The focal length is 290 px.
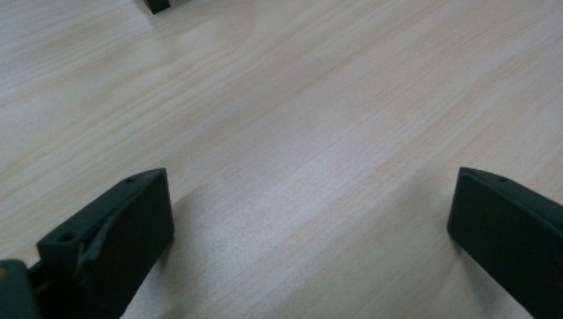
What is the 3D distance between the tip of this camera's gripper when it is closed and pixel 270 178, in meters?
0.033

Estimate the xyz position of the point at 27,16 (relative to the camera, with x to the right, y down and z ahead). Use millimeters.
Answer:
(-182, -102, 205)

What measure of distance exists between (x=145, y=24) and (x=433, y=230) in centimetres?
21.7

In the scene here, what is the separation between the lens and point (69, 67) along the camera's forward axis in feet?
0.595

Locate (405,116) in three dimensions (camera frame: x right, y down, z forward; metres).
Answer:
(0.068, -0.024, 0.159)

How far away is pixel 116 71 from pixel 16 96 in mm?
58

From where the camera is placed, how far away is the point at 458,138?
0.151 m

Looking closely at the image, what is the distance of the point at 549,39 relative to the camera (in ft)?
0.601

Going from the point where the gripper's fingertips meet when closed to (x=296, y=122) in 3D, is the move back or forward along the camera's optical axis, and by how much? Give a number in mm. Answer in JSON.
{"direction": "forward", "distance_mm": 44}

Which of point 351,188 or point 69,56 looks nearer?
point 351,188

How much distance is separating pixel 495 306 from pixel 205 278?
11.0 cm

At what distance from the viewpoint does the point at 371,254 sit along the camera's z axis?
0.413 ft

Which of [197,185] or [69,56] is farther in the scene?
[69,56]

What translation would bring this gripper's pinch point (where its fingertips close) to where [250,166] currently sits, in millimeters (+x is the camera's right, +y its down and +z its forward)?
(-25, -4, 33)

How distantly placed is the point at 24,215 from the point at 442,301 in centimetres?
19.3

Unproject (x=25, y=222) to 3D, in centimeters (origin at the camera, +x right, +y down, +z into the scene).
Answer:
(-12.1, 3.0, 13.6)

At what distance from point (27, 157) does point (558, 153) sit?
0.276 metres

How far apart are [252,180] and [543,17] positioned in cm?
22.2

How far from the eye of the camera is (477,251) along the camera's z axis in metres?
0.088

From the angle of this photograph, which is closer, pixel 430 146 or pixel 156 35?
pixel 430 146

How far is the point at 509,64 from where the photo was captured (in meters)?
0.175

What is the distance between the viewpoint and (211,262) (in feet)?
0.413

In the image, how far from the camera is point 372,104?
0.162 metres

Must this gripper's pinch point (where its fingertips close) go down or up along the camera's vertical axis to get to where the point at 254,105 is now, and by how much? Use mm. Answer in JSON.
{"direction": "up", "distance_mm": 38}

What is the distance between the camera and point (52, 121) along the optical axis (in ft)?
0.532
